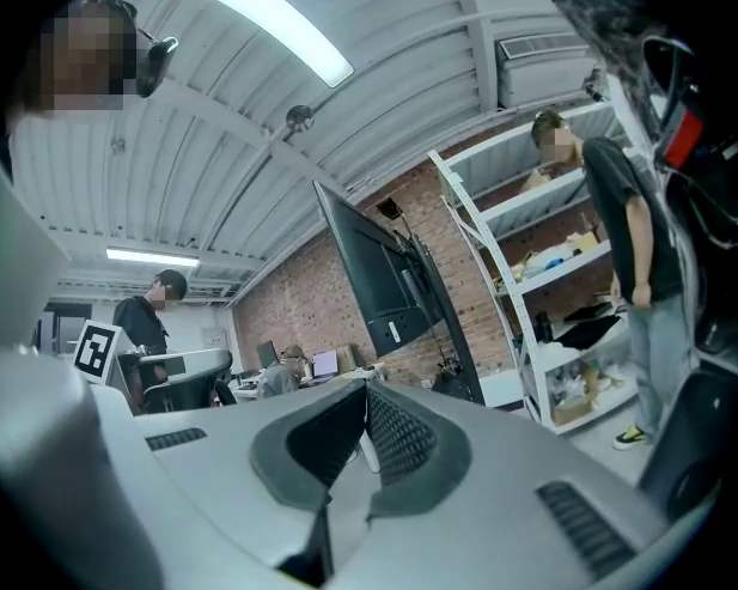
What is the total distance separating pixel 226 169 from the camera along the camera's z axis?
49.30 inches

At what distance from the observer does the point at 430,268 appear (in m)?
0.904

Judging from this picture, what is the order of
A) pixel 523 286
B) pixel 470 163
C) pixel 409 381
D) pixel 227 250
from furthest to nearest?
pixel 227 250 → pixel 409 381 → pixel 470 163 → pixel 523 286

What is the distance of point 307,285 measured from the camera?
7.702 ft

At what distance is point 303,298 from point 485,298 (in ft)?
7.009

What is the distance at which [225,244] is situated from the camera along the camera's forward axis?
2.271 meters

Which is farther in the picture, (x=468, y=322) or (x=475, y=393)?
(x=468, y=322)

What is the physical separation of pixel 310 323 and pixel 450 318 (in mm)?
1887

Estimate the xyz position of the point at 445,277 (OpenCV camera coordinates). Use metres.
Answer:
(0.675, -0.157, 1.519)

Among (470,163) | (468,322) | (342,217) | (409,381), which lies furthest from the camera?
(409,381)

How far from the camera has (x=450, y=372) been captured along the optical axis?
102.4 centimetres

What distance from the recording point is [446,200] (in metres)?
1.439

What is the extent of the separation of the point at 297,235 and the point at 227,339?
312.2 centimetres

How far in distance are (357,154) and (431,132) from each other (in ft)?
2.964

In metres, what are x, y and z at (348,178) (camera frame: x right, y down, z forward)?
(-0.248, -1.447, 2.008)

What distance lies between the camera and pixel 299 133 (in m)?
1.262

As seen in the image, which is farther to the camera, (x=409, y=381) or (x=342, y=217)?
(x=409, y=381)

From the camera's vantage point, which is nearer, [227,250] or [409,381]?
[409,381]

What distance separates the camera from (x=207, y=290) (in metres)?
3.062

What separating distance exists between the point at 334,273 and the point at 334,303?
0.359 m

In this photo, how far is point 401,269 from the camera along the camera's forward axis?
83.5cm

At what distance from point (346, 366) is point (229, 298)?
11.250 ft

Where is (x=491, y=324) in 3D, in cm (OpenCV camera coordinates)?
(100.4, 24.7, 131.9)
